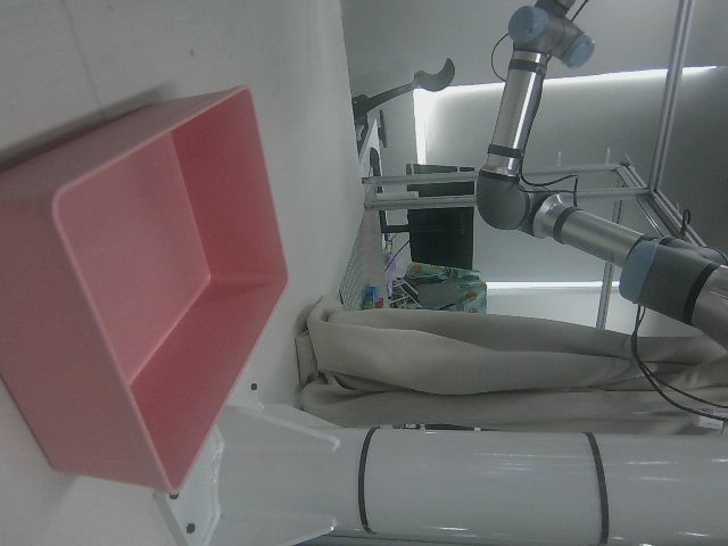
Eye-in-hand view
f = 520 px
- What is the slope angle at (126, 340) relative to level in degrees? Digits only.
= 1
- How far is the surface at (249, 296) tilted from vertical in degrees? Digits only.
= 2
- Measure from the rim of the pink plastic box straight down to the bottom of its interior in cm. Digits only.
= 9.9
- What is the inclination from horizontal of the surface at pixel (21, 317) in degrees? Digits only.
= 85
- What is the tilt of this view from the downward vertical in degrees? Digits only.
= 80
